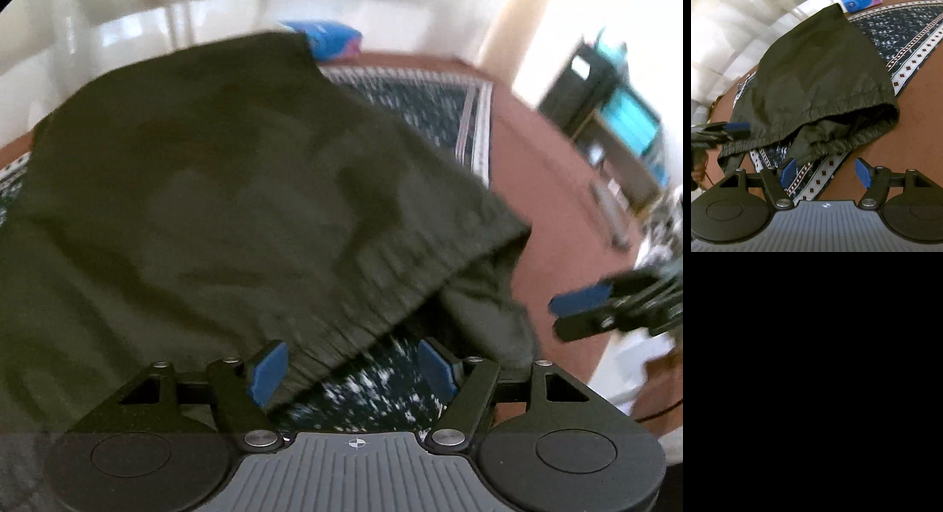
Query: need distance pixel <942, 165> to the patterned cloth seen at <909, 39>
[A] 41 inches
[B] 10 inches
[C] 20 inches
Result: B
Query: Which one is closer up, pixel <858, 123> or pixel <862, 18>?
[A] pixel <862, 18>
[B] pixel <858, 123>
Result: B
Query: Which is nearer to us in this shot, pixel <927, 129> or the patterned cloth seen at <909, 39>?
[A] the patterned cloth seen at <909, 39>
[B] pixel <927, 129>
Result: B
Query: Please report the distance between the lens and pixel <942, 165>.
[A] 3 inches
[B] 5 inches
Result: B
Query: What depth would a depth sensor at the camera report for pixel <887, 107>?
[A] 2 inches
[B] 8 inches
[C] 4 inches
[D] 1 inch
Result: B
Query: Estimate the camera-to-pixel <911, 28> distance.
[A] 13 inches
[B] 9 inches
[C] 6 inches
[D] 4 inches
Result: B
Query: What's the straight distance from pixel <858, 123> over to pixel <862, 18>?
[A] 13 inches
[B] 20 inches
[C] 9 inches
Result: A
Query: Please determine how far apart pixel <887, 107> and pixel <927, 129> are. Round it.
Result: 3 inches
